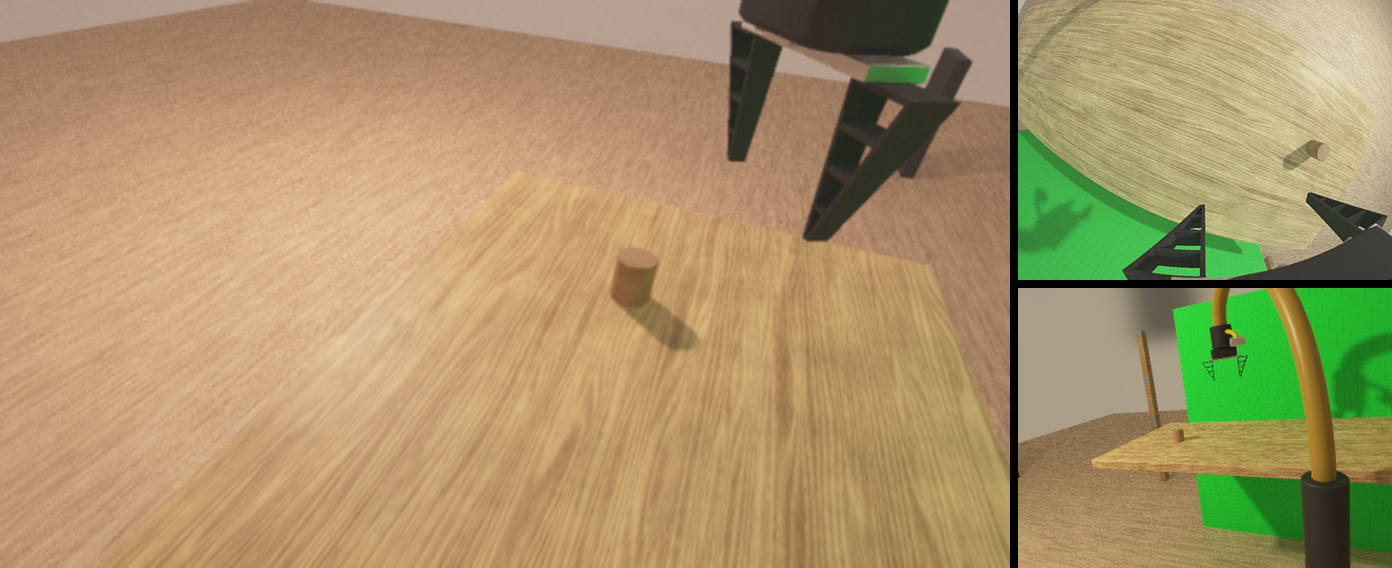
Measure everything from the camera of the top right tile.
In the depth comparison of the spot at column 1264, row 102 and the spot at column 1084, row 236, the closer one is the spot at column 1264, row 102.
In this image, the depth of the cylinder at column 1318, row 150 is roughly 10.3 inches.
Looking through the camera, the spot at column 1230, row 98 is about 11.5 inches away.
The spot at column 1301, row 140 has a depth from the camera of 11.9 inches.
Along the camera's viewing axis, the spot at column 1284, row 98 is 11.4 inches out.
